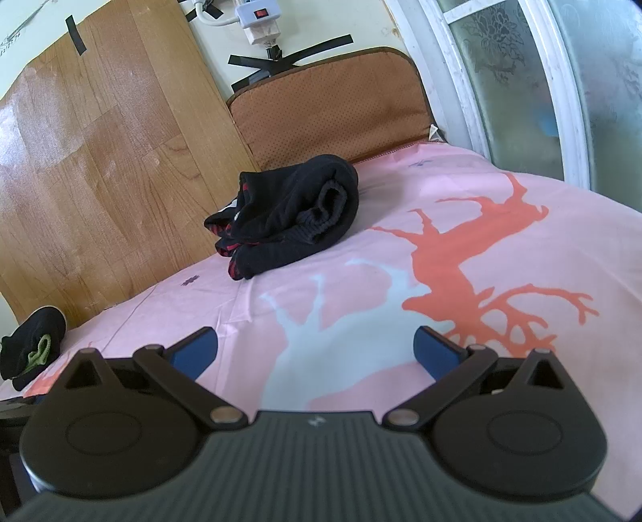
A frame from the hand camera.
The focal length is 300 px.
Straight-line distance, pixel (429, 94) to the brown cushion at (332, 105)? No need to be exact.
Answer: The distance is about 8 inches.
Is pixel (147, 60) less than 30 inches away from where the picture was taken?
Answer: Yes
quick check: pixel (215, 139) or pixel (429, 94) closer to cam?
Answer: Should be pixel (215, 139).
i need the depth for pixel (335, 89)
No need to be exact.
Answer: The camera is 18 inches from pixel (335, 89).
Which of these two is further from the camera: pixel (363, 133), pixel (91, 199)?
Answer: It would be pixel (363, 133).
